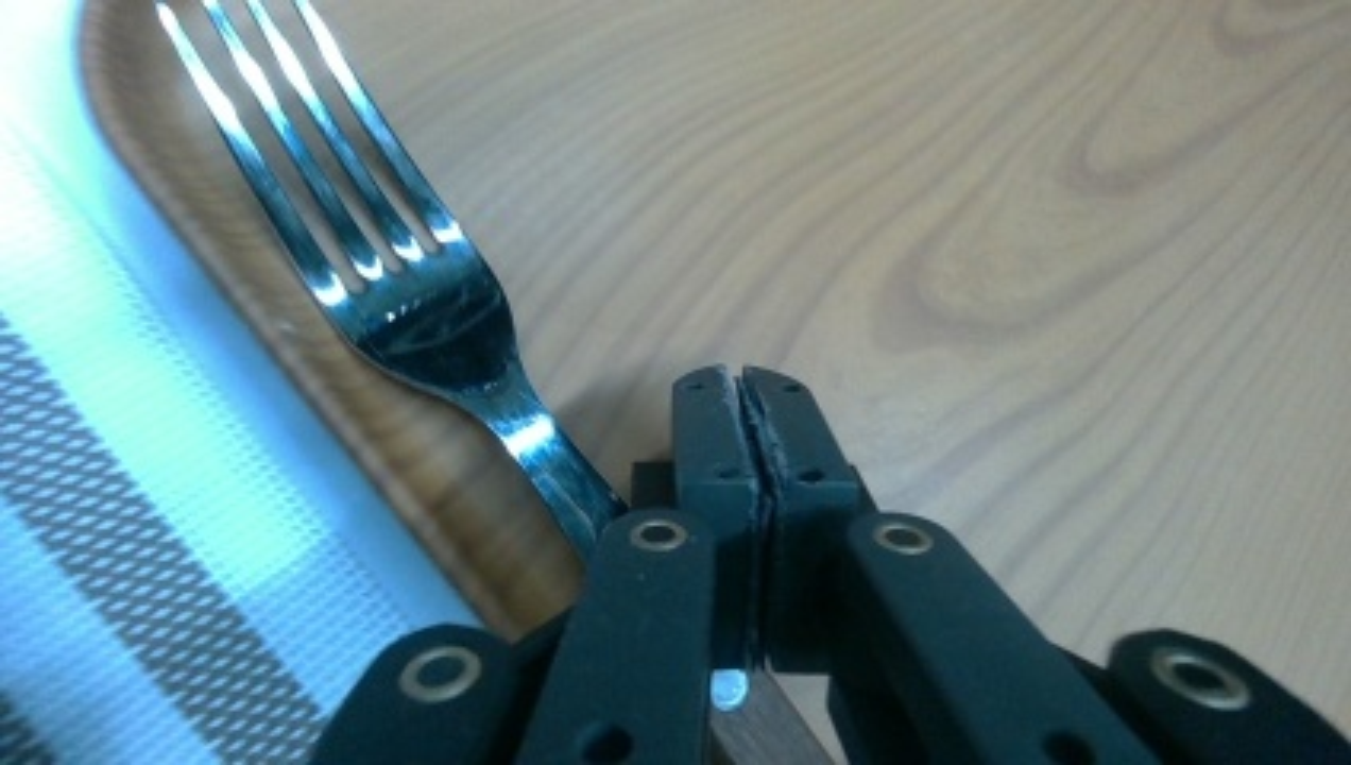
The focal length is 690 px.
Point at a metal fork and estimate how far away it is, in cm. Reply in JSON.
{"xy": [425, 320], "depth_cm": 10.6}
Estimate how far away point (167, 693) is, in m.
0.085
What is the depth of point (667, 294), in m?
0.125
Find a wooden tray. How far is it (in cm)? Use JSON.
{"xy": [973, 208], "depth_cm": 15.8}
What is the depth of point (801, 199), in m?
0.141
